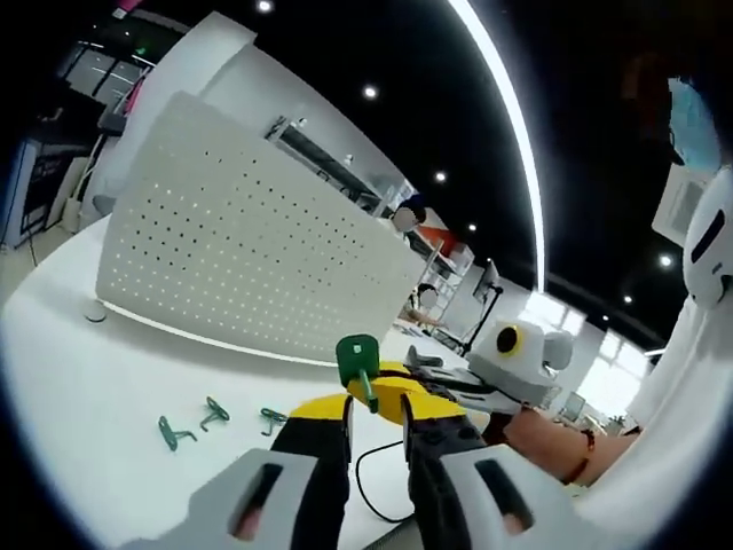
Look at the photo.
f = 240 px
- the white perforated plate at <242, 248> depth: 1.2 feet
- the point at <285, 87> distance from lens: 6.6 feet
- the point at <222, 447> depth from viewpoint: 0.7 feet
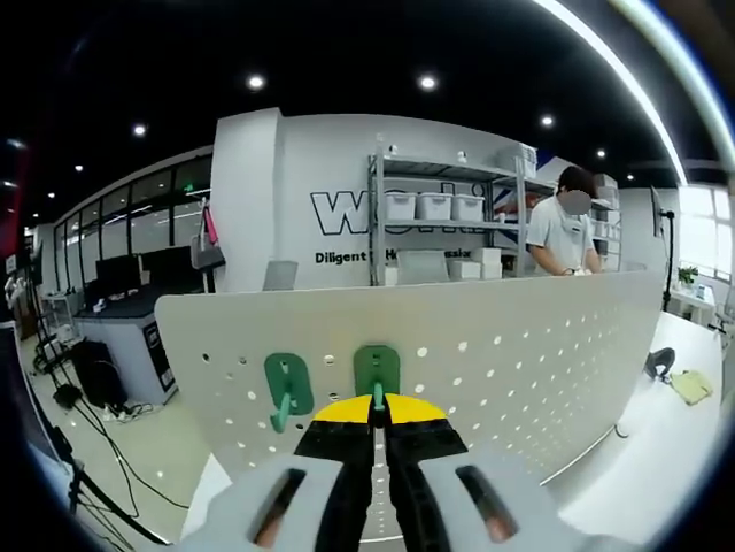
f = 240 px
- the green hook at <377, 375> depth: 0.4 feet
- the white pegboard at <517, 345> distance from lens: 0.5 feet
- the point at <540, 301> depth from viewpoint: 0.5 feet
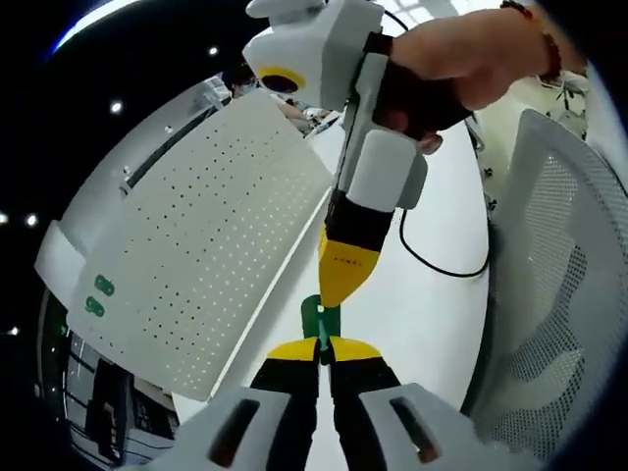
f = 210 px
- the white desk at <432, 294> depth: 0.8 feet
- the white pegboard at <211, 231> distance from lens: 1.2 feet
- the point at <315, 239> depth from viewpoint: 1.6 feet
